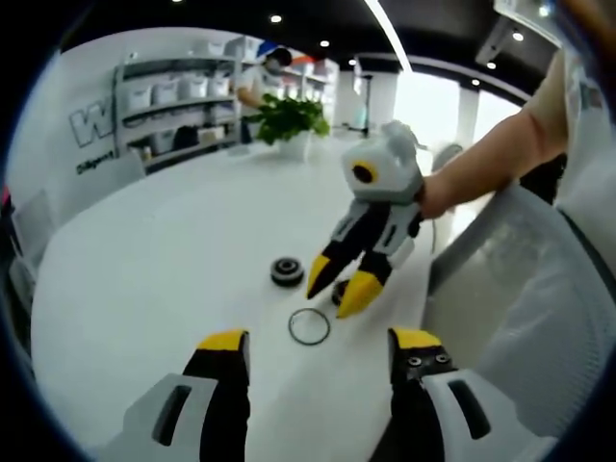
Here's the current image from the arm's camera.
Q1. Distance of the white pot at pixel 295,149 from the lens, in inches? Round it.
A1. 33 in

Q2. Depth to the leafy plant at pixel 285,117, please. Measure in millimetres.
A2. 730 mm

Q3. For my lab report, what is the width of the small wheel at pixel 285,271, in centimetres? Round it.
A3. 4 cm

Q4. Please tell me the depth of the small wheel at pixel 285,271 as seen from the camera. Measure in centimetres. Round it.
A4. 25 cm

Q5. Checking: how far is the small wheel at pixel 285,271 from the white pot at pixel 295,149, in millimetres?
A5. 728 mm

